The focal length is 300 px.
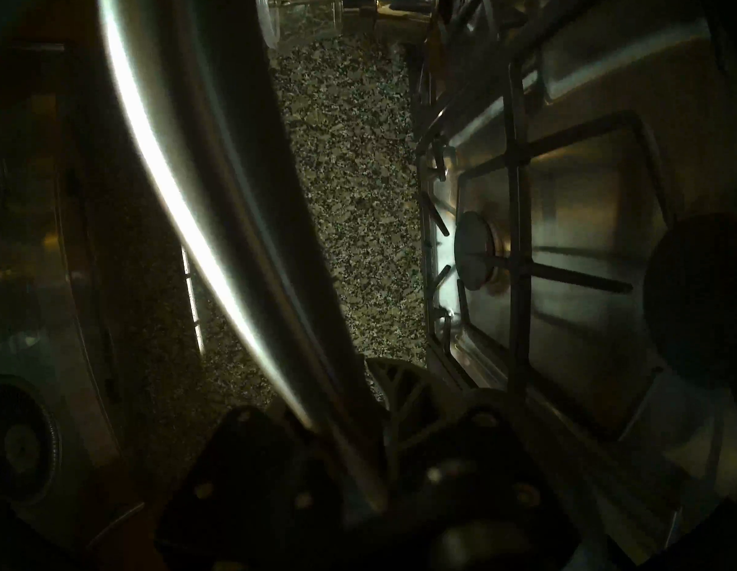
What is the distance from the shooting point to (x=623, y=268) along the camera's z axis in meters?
0.124

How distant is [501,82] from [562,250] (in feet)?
0.425

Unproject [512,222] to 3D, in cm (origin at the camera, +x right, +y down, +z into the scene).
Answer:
(10.4, -4.5, 20.8)

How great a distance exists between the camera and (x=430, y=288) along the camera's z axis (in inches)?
16.71

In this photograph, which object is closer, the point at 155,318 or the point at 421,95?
the point at 421,95

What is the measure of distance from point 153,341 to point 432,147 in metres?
0.548

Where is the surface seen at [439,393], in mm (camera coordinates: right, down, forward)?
(21, 31, 85)

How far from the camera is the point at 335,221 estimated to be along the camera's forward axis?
1.570ft

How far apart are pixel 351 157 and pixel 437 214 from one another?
18.6cm

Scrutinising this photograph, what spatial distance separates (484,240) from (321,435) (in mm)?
233

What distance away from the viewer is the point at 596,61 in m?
0.117

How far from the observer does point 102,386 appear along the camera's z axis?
17.66 inches

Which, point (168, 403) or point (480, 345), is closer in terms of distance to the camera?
point (480, 345)

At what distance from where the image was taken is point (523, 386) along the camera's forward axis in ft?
0.692

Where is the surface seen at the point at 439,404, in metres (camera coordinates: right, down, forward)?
(0.019, 0.032, 0.080)

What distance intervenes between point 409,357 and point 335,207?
293 mm

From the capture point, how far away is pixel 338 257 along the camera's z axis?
0.490 m

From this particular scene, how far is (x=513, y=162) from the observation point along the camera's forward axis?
197 millimetres

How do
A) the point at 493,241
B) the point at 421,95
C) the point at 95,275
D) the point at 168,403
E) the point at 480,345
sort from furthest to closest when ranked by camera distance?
the point at 168,403
the point at 95,275
the point at 421,95
the point at 480,345
the point at 493,241

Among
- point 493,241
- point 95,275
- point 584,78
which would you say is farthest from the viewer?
point 95,275

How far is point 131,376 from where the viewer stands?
0.487 meters

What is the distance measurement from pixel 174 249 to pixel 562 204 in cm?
52.6

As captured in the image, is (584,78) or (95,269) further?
(95,269)
